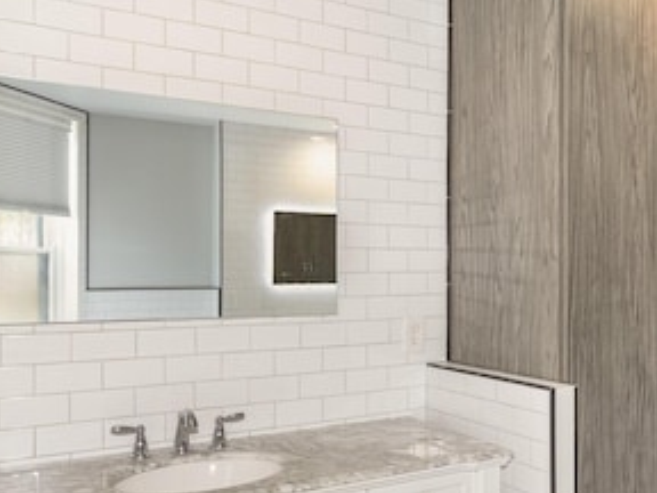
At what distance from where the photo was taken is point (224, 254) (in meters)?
2.24

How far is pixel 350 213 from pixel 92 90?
0.84 m

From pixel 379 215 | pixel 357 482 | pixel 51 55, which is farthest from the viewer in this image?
pixel 379 215

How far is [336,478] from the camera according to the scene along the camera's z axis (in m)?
1.76

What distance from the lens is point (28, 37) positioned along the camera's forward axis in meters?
2.07

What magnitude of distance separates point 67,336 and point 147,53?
2.73 ft

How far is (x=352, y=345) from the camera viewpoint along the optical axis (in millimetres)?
2412

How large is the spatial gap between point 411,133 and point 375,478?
126 centimetres

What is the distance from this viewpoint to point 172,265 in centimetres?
217

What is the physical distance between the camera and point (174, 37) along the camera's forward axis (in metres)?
2.23

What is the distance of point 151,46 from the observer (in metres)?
2.20

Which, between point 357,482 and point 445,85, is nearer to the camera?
point 357,482

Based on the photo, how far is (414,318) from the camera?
2.51 meters

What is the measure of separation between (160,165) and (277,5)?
0.65 m

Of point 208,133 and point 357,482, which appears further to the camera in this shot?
point 208,133

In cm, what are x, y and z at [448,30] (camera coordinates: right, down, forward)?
(45, -78, 262)

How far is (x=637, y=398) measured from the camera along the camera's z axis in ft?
6.83

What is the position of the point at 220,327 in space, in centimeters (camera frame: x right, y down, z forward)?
(-32, 25, 224)

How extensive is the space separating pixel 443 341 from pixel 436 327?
0.19ft

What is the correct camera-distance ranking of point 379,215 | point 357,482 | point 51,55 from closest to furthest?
point 357,482 < point 51,55 < point 379,215

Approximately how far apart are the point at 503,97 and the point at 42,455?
1.72 m

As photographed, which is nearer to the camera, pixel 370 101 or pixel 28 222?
pixel 28 222

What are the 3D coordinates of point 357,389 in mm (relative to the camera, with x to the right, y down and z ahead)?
(105, 489, 2408)
